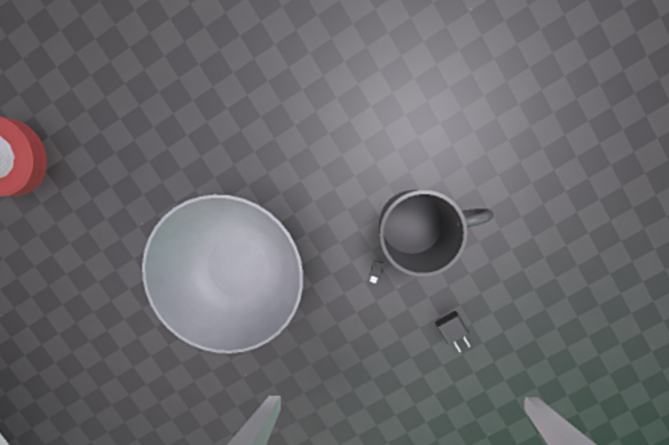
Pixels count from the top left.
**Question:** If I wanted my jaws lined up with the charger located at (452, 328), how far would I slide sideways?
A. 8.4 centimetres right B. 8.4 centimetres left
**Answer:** A.

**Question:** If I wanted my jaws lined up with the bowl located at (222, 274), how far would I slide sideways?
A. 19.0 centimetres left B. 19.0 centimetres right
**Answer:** A.

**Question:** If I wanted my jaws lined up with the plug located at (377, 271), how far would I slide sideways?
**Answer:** 0.4 centimetres left

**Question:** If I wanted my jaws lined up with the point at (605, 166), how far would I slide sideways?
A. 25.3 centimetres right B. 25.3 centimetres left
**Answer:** A.

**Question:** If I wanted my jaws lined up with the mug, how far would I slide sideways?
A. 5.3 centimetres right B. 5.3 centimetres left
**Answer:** A.

